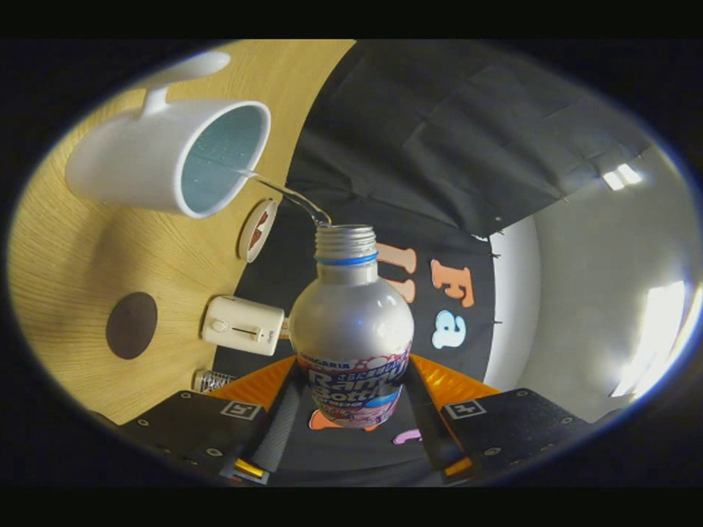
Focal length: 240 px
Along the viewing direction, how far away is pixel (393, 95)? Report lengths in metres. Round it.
about 0.57m

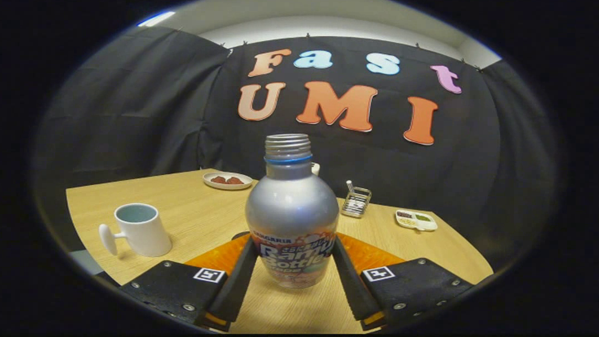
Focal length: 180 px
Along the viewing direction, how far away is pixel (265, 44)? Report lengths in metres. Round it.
about 0.92m

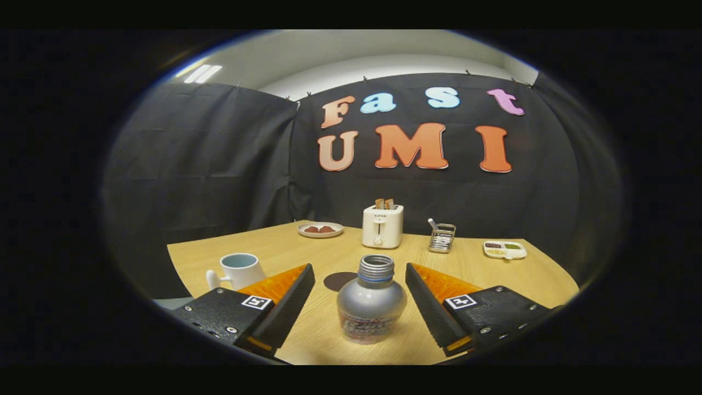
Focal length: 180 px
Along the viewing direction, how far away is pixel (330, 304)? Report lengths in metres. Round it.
about 0.30m

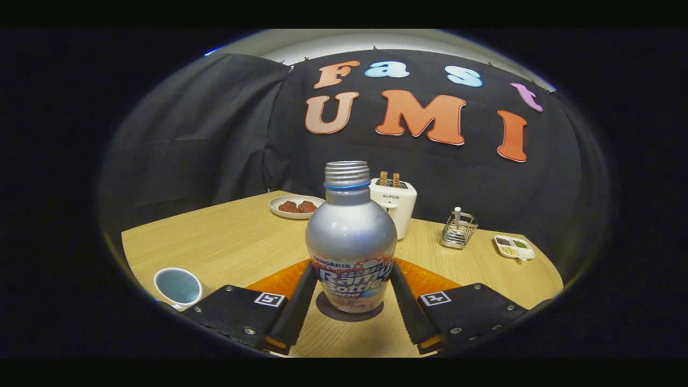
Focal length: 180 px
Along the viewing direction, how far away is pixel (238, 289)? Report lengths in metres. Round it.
about 0.08m

